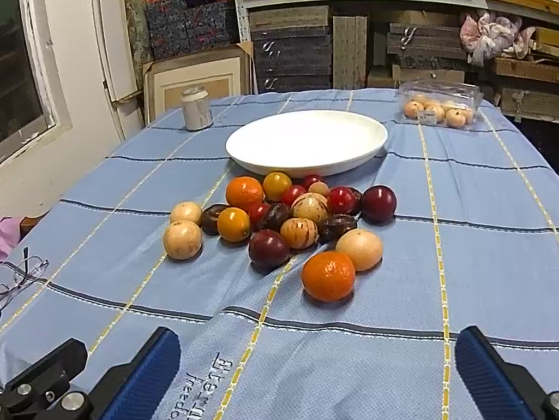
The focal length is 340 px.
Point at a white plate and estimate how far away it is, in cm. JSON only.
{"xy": [323, 142], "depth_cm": 56.6}
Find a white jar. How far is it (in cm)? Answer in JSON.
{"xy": [196, 97], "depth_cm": 65.4}
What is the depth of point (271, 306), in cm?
29.4
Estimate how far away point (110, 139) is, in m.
1.475
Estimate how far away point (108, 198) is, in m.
0.486
